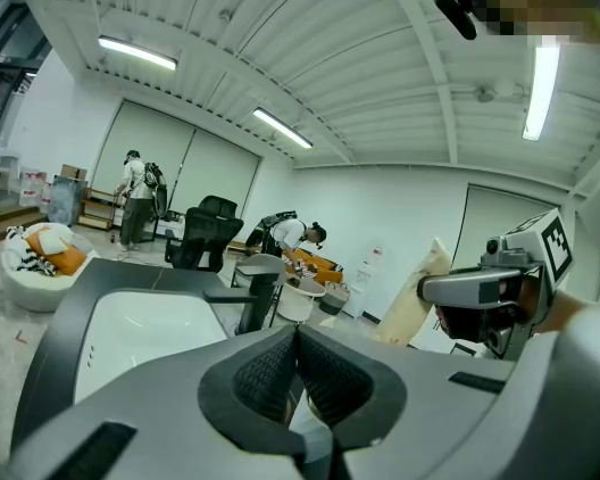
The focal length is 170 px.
The spot at x=382, y=175 and the spot at x=297, y=165 differ in depth, and the closer of them is the spot at x=382, y=175.
Between the spot at x=297, y=165 and the spot at x=450, y=234, the distance is 4.22 m.
The picture puts the spot at x=309, y=139 at a depth of 3.57 m.
The distance from the camera to the spot at x=273, y=273 is 0.38 m.
From the viewpoint of this photo, the spot at x=416, y=158 is 2.63 m away.
Going straight from the spot at x=382, y=175 to the spot at x=419, y=195 covers 0.88 m.
In camera coordinates, the spot at x=450, y=234 has a depth of 2.26 m.
In camera coordinates, the spot at x=419, y=195 has a depth of 2.69 m.
